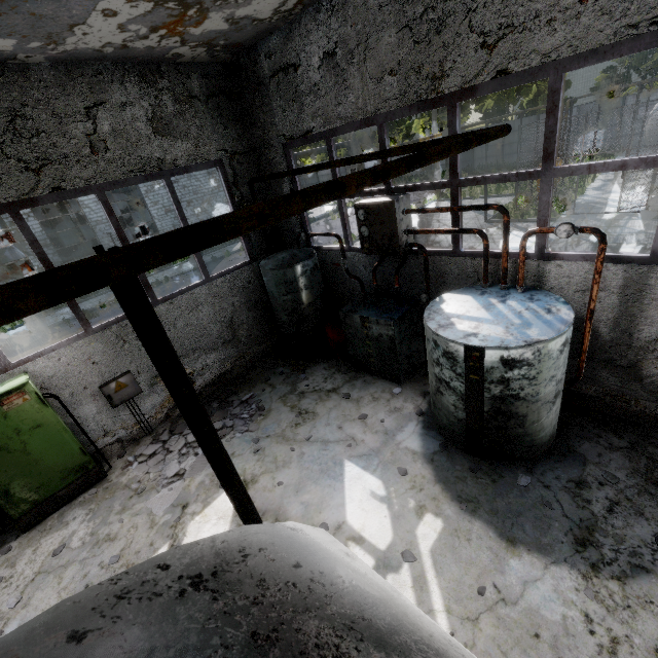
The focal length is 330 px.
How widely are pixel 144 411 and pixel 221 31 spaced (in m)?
7.59

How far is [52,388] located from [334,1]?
8.30 metres

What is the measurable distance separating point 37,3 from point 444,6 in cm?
499

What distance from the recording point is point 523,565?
3918 mm

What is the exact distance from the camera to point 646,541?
388 cm

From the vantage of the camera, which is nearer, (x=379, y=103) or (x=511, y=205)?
(x=379, y=103)

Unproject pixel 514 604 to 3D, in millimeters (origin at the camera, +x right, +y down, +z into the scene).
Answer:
(2050, 3038, 3635)

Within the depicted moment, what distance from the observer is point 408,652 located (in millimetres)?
1243

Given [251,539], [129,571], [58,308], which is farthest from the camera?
[58,308]

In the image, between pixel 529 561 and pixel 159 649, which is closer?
pixel 159 649

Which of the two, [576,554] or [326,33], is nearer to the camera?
[576,554]

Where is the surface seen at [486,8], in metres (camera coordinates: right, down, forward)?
(1.98, -4.02, 4.12)

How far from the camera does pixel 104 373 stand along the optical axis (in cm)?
671

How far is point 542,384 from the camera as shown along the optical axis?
14.5 ft

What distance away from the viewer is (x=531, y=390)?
4.43 m

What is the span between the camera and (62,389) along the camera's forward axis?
6254 millimetres

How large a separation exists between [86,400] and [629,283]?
940 centimetres

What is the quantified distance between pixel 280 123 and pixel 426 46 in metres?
3.55

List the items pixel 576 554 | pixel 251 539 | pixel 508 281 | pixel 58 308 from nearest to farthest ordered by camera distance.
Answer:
pixel 251 539 → pixel 576 554 → pixel 508 281 → pixel 58 308

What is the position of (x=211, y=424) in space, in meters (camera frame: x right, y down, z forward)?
(-0.68, 0.55, 1.91)

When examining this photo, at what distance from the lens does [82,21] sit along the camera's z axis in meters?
4.39

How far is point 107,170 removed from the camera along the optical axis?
20.1ft

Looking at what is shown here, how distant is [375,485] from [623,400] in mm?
4160
